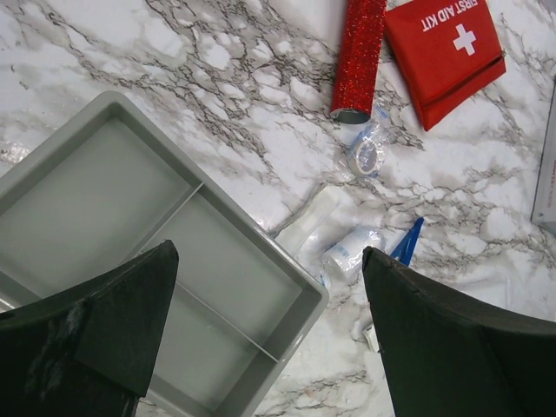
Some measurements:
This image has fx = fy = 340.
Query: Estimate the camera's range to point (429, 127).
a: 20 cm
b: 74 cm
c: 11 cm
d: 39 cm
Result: d
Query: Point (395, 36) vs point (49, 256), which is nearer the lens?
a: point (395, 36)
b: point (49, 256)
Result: b
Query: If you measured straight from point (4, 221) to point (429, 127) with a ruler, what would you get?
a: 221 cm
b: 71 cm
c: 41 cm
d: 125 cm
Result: c
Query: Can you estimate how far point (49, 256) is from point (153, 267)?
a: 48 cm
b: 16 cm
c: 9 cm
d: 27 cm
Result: b
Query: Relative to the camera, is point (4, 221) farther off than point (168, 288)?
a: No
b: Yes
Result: b
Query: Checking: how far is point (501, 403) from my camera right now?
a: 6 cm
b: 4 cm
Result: a
